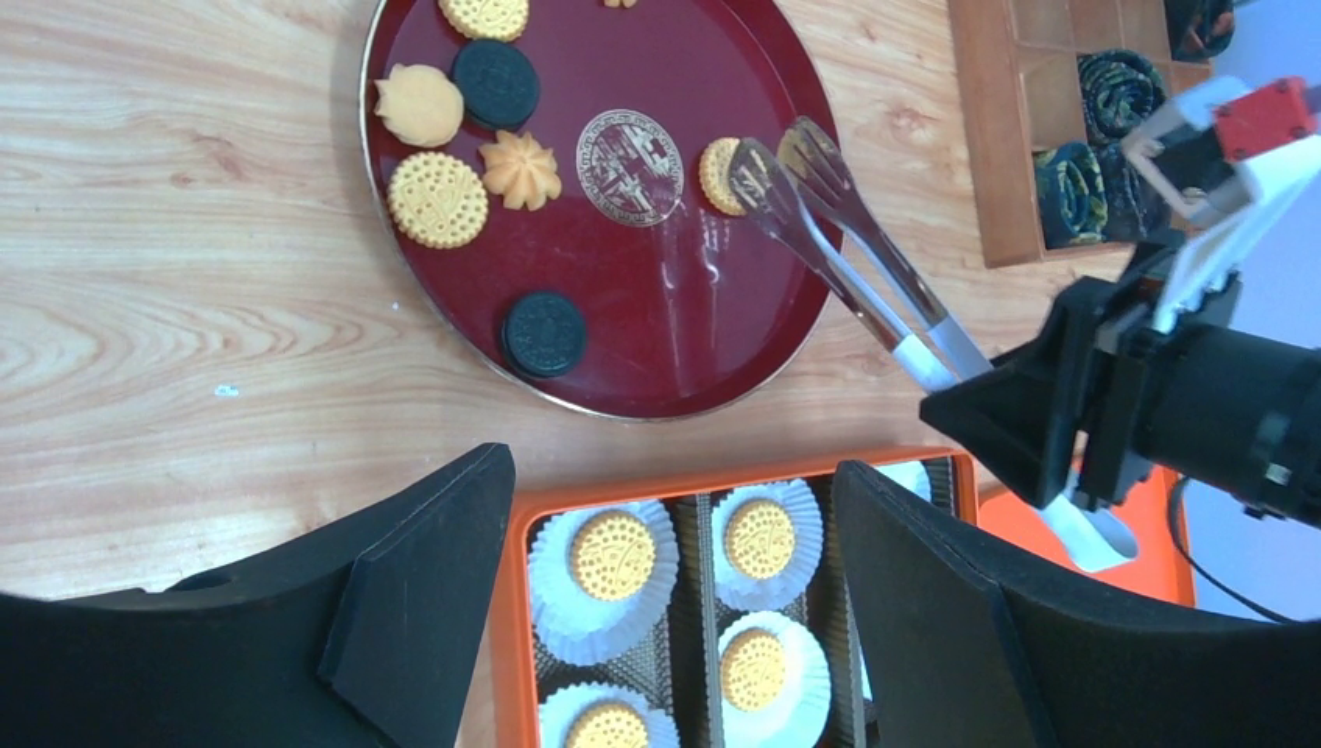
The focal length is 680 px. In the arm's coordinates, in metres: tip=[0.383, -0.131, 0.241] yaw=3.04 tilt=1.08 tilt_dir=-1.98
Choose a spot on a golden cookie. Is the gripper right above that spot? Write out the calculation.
Golden cookie: at (438, 195)
Spot straight below the gripper: (457, 459)
Offset right in the picture: about -0.021 m
Offset up in the picture: about 0.131 m
Picture right, in the arm's axes = (cos(yaw), sin(yaw)) = (cos(3.04), sin(3.04)) = (-0.995, 0.101)
Picture up, in the arm's axes = (-sin(yaw), cos(yaw)) = (-0.101, -0.995)
Move = offset right * picture right + offset up * picture up = -0.021 * (-0.995, 0.101) + 0.131 * (-0.101, -0.995) = (0.008, -0.132) m
Target = tip + move = (0.383, -0.131) + (0.008, -0.132) = (0.391, -0.263) m
Length of the move = sqrt(0.008^2 + (-0.132)^2) = 0.132 m
Lined up (within 0.02 m)? 0.132 >= 0.02, so no
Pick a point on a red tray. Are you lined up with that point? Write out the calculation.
Red tray: at (700, 299)
Spot straight below the gripper: (457, 459)
Offset right in the picture: about 0.141 m
Offset up in the picture: about 0.101 m
Picture right, in the arm's axes = (cos(yaw), sin(yaw)) = (cos(3.04), sin(3.04)) = (-0.995, 0.101)
Picture up, in the arm's axes = (-sin(yaw), cos(yaw)) = (-0.101, -0.995)
Move = offset right * picture right + offset up * picture up = 0.141 * (-0.995, 0.101) + 0.101 * (-0.101, -0.995) = (-0.150, -0.086) m
Target = tip + move = (0.383, -0.131) + (-0.150, -0.086) = (0.233, -0.217) m
Length of the move = sqrt((-0.150)^2 + (-0.086)^2) = 0.173 m
Lined up (within 0.02 m)? 0.173 >= 0.02, so no
